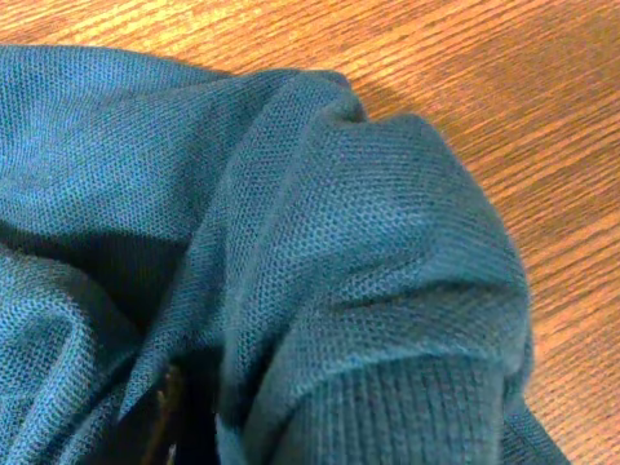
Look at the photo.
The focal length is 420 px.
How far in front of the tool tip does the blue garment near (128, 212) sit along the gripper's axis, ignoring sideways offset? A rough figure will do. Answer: Approximately 1 in.
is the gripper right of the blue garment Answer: Yes.
